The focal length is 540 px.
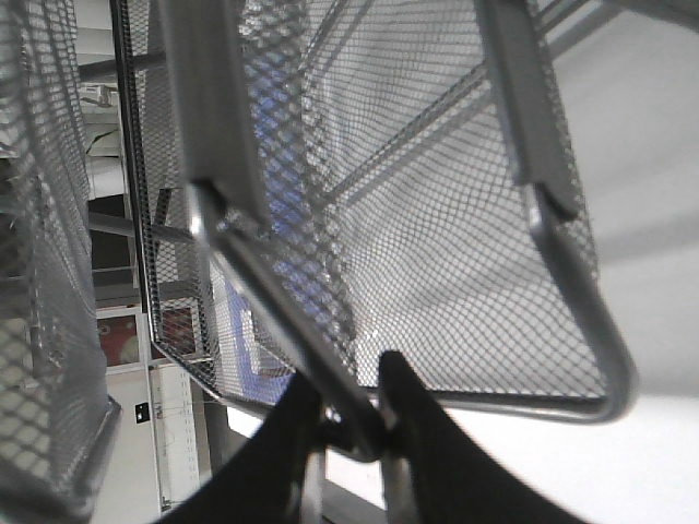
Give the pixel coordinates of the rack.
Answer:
[568,274]

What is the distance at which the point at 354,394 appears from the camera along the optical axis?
89 millimetres

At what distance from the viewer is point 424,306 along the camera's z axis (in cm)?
29.0

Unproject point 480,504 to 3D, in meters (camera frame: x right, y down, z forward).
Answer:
(0.015, 0.029, 0.063)

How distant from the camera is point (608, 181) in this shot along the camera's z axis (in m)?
0.182

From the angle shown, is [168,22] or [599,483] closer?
[168,22]

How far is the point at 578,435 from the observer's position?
0.204m

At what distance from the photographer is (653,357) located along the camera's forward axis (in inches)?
6.79

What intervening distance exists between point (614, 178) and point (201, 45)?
0.149m

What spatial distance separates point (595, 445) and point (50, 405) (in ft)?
0.585

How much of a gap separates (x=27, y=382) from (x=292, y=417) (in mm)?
82

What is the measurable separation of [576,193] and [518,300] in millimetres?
131

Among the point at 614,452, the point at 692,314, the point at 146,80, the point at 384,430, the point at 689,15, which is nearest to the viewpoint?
the point at 384,430

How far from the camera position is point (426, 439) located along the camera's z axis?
79 millimetres

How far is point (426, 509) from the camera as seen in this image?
0.062 metres

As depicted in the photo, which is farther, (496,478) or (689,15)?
(689,15)

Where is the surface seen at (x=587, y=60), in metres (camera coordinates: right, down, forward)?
(0.082, -0.065, 0.186)

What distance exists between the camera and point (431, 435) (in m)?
0.080
